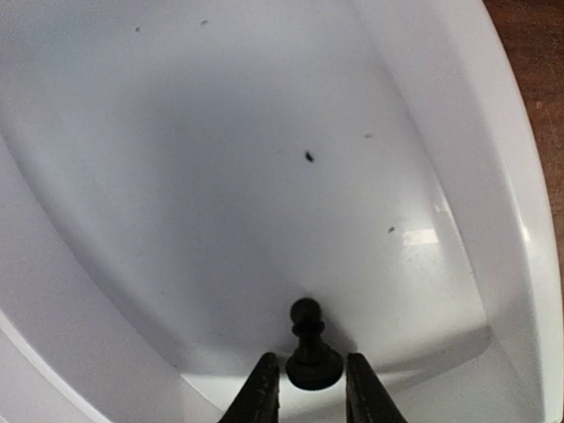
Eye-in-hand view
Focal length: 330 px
Which way should you move, and how far in each direction, so you point directly at the black pawn? No need to be exact.
Right: 0 centimetres, then up: 1 centimetre.
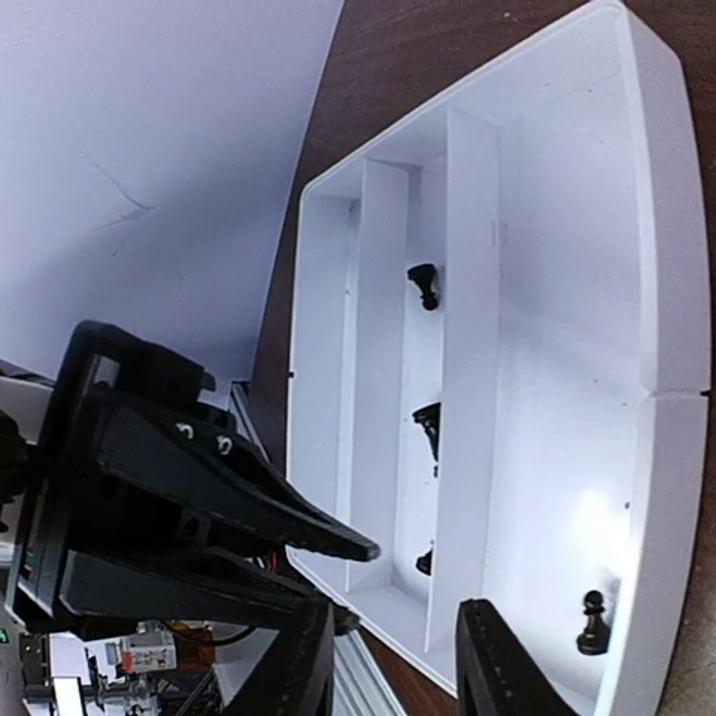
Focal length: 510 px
Which way should you move, and how far in each direction, so you point directly at the black pawn at (592, 640)? No need to be exact.
Right: 8 centimetres, then down: 7 centimetres.
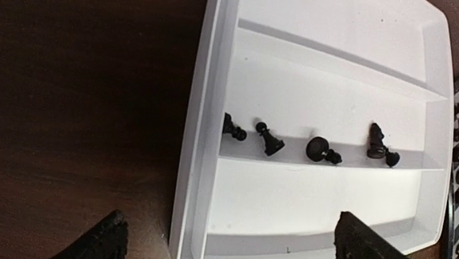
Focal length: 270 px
Which way should you move, and how far in each direction, so you point directly at the white partitioned tray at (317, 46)? No need to be exact.
Right: 7 centimetres, then up: 3 centimetres.
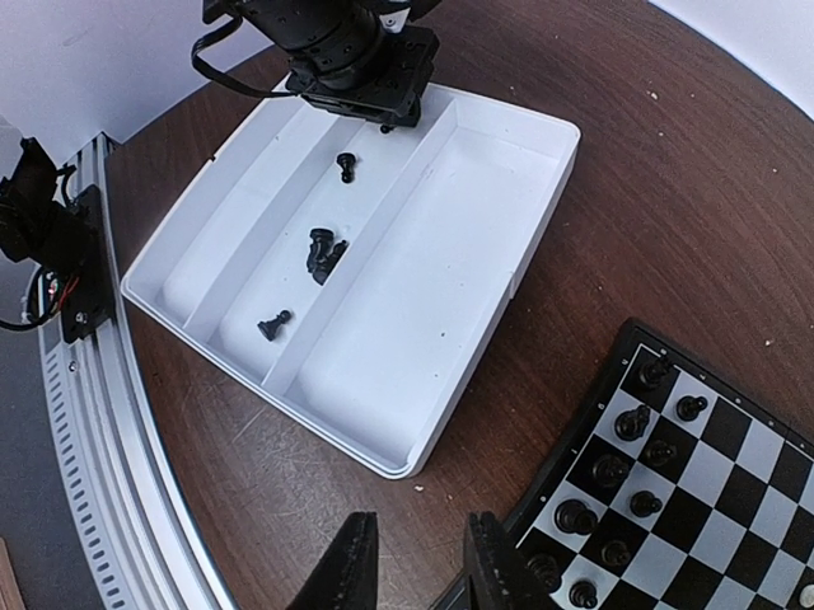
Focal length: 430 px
Which way should you move, and how far in each direction, so you point directly at the white partitioned tray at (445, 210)? No need to be exact.
Right: 2 centimetres, then up: 2 centimetres.
